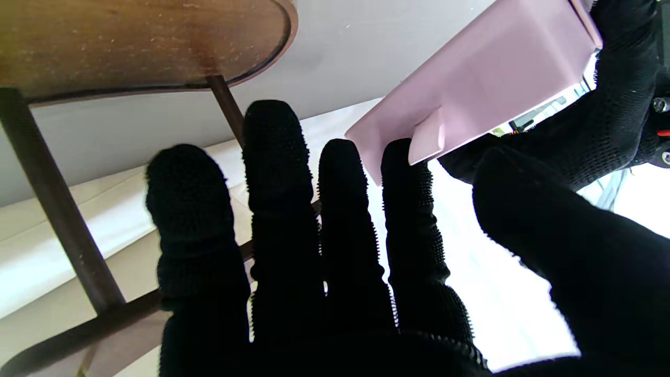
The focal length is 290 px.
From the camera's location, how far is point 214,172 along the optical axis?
73 millimetres

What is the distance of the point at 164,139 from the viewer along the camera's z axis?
345 millimetres

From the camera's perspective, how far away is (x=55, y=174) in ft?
0.561

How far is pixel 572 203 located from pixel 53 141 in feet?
1.148

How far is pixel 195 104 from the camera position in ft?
0.997

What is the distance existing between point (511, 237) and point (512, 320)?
0.780m

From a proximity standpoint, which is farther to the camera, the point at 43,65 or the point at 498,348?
the point at 498,348

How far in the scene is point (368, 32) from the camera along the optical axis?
33.8 cm

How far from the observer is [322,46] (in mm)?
318

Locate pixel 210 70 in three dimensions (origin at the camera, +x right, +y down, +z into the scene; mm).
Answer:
(-117, -103, 253)

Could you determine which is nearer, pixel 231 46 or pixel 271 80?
pixel 231 46

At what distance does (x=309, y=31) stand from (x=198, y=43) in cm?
10.7

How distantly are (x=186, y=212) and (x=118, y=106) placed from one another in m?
0.247

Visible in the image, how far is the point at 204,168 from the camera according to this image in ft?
0.232

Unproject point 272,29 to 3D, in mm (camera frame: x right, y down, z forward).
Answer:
(-58, -131, 239)

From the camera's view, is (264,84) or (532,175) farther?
(264,84)

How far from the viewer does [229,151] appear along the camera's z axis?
0.463 meters

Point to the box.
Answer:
(487, 83)
